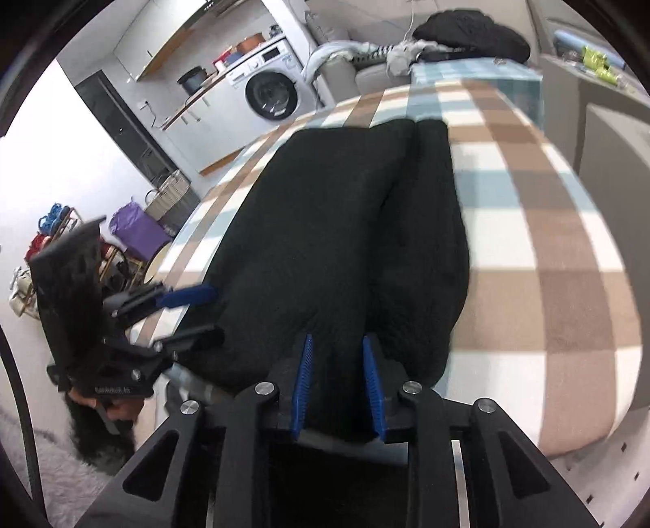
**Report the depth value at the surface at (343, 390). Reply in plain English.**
Around 11.9 cm.

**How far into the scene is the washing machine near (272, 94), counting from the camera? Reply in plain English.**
Around 164.0 cm.

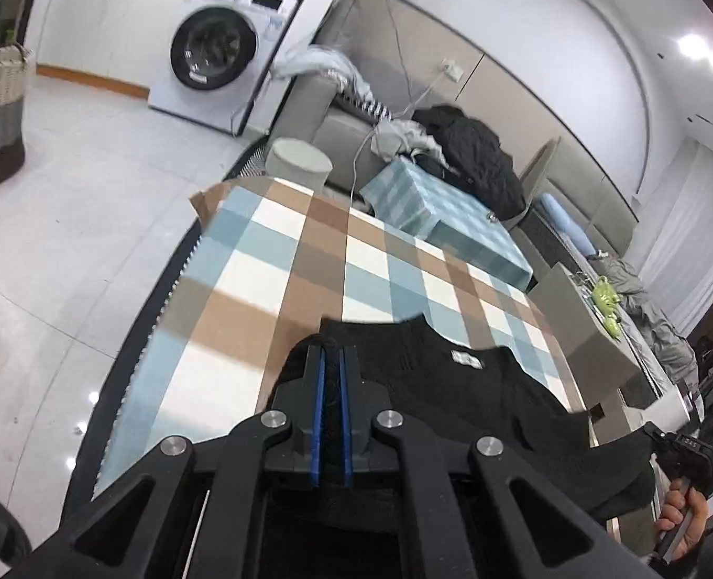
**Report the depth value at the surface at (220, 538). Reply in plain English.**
Around 4.1 cm.

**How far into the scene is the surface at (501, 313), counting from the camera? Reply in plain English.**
Around 55.7 cm.

